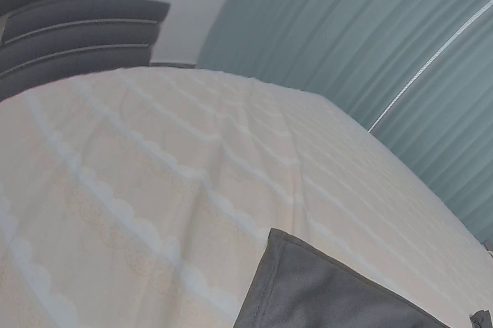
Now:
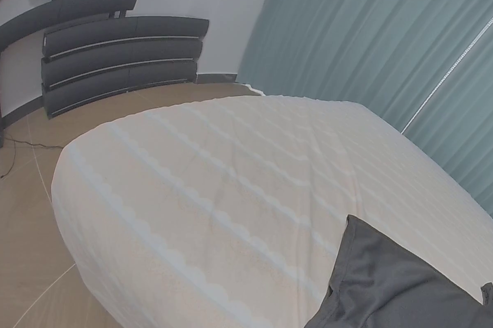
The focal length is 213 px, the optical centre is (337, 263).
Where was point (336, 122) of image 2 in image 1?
[287, 104]
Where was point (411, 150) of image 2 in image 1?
[378, 147]
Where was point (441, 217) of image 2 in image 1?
[417, 225]
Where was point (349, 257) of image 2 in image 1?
[260, 321]
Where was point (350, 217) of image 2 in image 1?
[273, 233]
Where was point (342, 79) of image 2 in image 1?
[306, 71]
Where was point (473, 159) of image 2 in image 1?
[443, 161]
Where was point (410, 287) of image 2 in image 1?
out of view
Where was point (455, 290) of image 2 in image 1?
out of view
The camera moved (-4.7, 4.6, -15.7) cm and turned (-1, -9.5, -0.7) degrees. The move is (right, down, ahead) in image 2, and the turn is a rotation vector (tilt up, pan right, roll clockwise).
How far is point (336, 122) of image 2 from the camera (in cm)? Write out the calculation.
In image 1: (287, 104)
Lens distortion: too large to triangulate
Depth by eye ≈ 65.3 cm
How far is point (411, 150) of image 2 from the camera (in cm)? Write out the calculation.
In image 1: (378, 147)
Lens distortion: too large to triangulate
Depth by eye ≈ 99.5 cm
